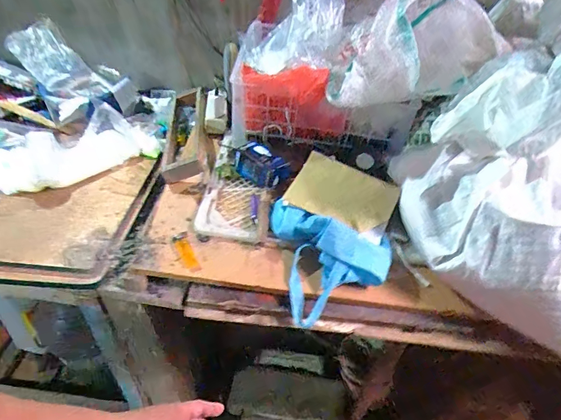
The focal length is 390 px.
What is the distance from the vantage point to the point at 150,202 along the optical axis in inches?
34.46

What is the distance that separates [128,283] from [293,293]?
0.969 ft

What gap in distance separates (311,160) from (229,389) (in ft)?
2.810

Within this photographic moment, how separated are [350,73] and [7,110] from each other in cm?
90.2

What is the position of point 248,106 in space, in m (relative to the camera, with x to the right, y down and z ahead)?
(-0.072, -0.231, 0.877)

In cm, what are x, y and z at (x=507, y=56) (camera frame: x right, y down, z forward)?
(42.9, -29.0, 74.6)

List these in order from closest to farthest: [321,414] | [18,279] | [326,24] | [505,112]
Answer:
[505,112] < [18,279] < [326,24] < [321,414]

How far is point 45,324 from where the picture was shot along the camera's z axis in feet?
3.884

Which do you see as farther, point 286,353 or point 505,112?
point 286,353

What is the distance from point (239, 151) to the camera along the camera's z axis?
889 mm

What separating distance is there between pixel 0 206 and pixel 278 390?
0.951 metres

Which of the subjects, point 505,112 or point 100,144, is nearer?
point 505,112

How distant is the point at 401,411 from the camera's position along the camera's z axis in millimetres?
1241

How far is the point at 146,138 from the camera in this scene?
0.973m

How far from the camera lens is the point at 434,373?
4.086 feet

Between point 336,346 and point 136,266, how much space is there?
2.701ft

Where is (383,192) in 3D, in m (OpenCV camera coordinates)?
(0.213, -0.036, 0.820)

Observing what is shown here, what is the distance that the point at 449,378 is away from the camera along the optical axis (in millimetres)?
1233

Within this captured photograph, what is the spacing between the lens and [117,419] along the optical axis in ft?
1.424

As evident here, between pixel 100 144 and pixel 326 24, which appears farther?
pixel 100 144

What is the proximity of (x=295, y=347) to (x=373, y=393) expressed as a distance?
28.2 centimetres

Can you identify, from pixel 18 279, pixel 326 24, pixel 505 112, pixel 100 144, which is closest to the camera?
pixel 505 112

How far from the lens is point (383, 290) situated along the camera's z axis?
725 millimetres
